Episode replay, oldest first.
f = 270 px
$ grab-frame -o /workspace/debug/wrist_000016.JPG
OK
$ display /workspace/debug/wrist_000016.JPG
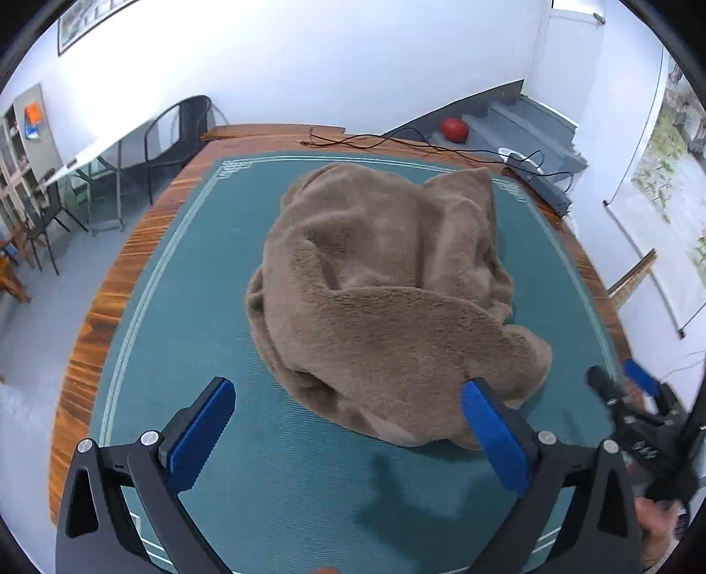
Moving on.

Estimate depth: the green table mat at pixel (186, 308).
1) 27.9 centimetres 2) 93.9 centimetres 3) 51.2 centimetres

1

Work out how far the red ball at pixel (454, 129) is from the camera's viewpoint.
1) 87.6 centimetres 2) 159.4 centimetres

2

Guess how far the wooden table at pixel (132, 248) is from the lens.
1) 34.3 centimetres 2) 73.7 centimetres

1

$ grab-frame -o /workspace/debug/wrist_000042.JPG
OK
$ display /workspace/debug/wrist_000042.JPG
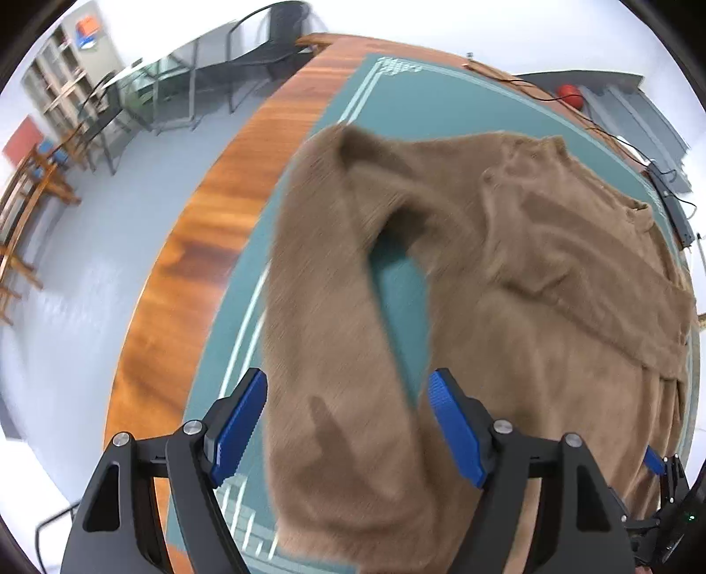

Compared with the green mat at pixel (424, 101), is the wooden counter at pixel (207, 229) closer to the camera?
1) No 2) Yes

2

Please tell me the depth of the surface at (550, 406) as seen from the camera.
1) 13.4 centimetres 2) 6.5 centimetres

1

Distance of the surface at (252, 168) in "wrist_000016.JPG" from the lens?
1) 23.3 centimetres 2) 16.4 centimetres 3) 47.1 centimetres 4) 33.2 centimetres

3

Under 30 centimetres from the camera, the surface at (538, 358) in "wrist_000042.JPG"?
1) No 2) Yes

2

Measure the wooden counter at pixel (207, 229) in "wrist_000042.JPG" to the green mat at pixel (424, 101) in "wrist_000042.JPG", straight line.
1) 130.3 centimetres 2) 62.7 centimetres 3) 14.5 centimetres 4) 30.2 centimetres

4

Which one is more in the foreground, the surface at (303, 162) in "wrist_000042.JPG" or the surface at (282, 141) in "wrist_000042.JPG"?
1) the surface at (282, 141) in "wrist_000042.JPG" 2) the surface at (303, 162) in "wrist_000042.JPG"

2

